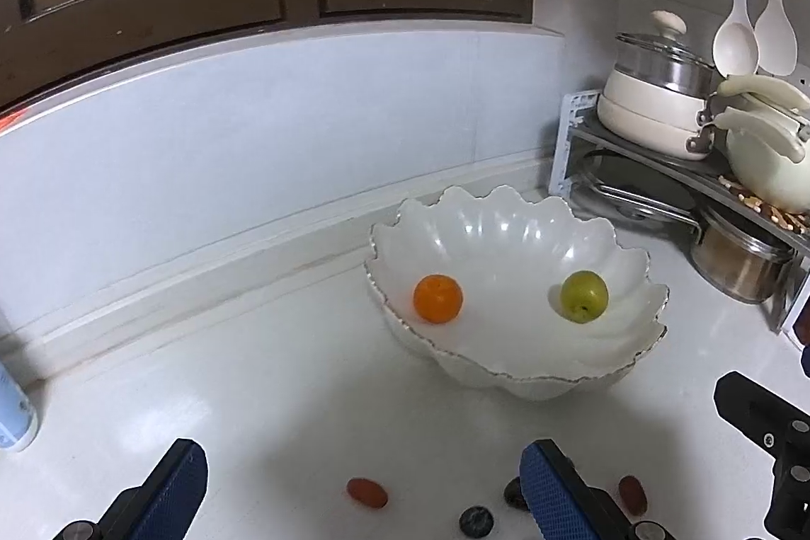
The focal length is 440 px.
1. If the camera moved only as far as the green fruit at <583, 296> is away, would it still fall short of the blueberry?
no
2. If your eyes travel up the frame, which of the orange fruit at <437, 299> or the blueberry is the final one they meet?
the orange fruit
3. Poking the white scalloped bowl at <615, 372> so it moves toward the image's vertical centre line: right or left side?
right
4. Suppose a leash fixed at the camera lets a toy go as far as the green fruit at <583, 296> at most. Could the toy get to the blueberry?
yes
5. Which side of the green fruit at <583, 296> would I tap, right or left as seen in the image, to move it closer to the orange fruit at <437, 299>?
right
